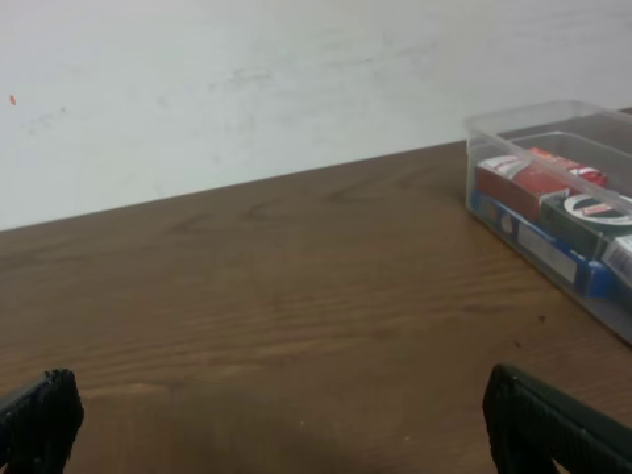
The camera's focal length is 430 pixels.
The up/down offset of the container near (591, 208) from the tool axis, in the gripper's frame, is 6 centimeters down.
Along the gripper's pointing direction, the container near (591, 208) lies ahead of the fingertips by 25 centimeters.
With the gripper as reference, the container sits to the right.
